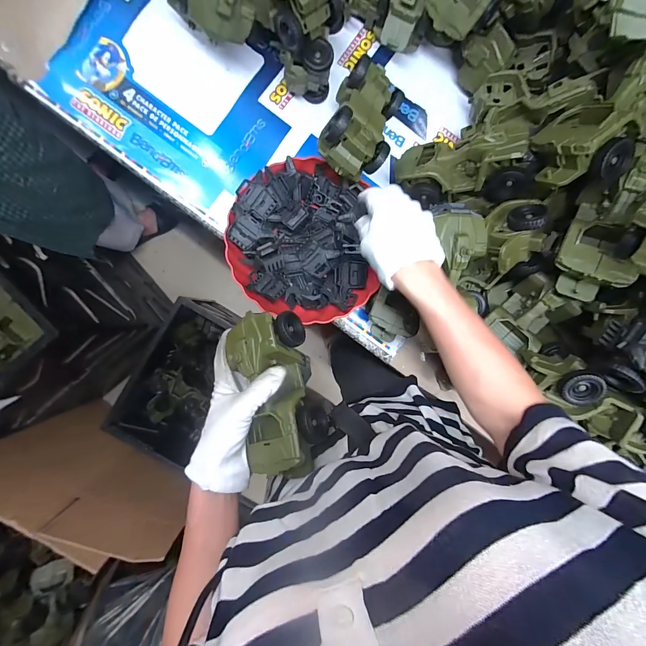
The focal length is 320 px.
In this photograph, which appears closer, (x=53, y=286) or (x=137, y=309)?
(x=53, y=286)

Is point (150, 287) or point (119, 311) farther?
point (150, 287)

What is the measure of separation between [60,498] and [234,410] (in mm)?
728

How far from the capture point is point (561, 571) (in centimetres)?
16.4

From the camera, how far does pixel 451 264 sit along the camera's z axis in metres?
0.399

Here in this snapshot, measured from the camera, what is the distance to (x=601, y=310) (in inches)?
15.51

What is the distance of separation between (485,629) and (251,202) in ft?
1.627

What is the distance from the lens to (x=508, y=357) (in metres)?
0.338

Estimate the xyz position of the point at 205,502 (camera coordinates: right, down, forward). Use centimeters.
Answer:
(-12.1, 18.5, 33.4)

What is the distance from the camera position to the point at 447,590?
0.567ft

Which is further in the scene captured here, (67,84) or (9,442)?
(9,442)

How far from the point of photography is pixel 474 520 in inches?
7.62

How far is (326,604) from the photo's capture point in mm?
185

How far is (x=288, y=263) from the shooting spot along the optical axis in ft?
1.681

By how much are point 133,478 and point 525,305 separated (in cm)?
99.3

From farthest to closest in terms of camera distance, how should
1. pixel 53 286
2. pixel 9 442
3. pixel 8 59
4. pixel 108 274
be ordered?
pixel 108 274
pixel 9 442
pixel 53 286
pixel 8 59

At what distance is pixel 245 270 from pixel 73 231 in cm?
60.5

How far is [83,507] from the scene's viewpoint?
76.4cm

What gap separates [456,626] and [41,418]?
3.592 ft

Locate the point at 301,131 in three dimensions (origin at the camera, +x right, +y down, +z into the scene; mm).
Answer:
(-34, -311, 527)

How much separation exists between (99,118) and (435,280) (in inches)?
22.44

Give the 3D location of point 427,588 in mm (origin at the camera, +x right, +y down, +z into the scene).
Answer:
(57, 145, 177)

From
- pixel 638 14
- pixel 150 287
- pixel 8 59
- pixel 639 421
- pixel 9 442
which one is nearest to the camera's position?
pixel 638 14
